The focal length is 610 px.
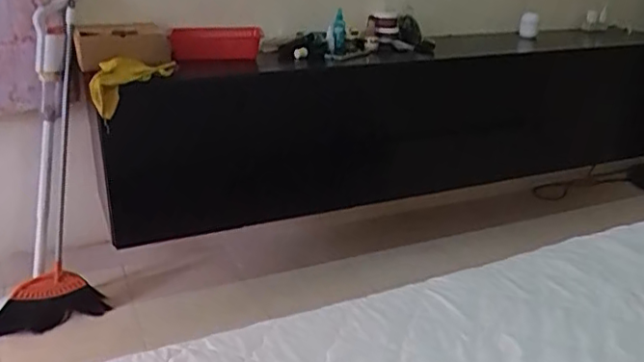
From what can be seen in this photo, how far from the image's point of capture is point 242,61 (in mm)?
1859

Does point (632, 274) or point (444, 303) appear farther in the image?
point (632, 274)

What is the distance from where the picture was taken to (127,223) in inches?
72.07

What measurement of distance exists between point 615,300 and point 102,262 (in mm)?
1618

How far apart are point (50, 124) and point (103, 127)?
394mm

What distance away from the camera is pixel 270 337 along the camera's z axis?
0.980m

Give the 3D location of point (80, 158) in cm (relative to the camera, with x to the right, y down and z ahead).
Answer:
(-77.3, -7.3, 194.1)

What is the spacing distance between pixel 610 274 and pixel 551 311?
0.280 meters

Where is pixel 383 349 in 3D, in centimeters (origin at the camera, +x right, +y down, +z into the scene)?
(9.7, 26.6, 95.9)

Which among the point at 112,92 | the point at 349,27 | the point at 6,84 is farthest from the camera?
the point at 349,27

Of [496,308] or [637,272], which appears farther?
[637,272]

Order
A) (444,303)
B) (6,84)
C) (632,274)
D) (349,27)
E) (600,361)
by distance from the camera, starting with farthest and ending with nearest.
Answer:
(349,27), (6,84), (632,274), (444,303), (600,361)

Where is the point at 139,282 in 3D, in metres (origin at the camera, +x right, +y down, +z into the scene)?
(-0.645, 0.359, 2.138)

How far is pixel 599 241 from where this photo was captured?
146.4cm

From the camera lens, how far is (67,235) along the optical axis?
198.0cm

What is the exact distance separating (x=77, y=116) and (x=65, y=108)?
0.044 meters

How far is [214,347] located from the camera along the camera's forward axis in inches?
37.57

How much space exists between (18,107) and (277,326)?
4.069ft

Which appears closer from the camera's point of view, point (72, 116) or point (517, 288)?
point (517, 288)

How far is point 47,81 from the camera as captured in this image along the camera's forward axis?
5.889 feet

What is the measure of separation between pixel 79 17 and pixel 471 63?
4.771ft

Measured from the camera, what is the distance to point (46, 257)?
197.9 centimetres

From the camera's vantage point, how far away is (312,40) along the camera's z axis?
192.0 cm
